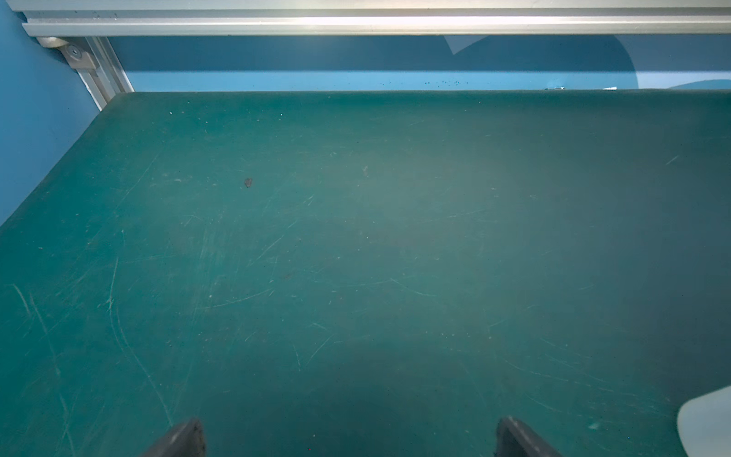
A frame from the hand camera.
Distance from the point at (496, 187) to the point at (569, 305), in mm? 104 mm.
Distance from the point at (595, 412) to the point at (107, 373), in mm? 258 mm.
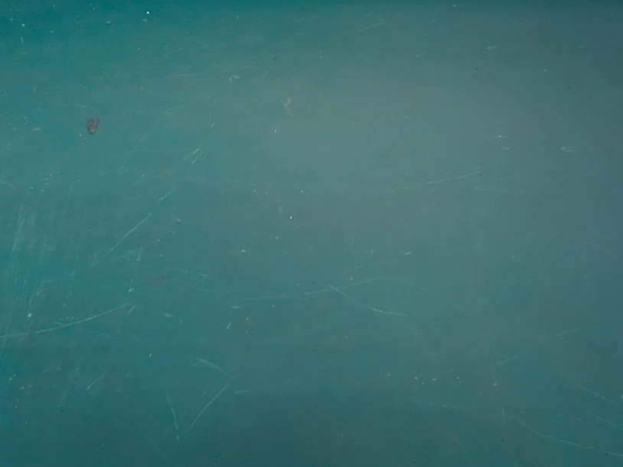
Distance from the point at (618, 18) to the point at (438, 433), in mm? 291 mm.
Distance from the point at (176, 17) to the point at (353, 217), in mm? 182 mm.
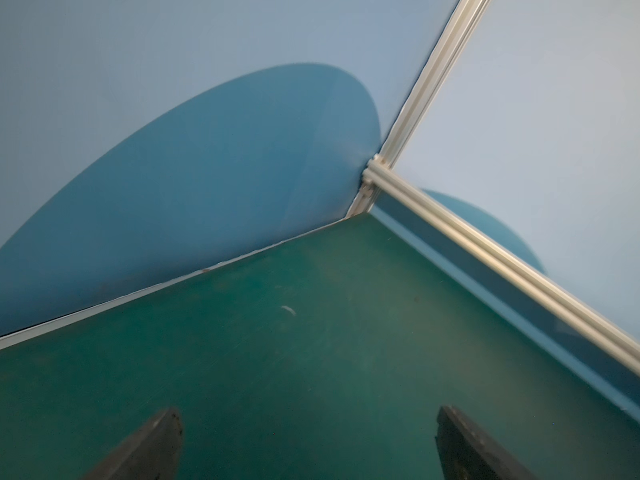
Distance from the point at (307, 374) to the point at (429, 241), in mm? 389 mm.
Distance from the point at (241, 127) to the point at (124, 341), in mm? 200 mm.
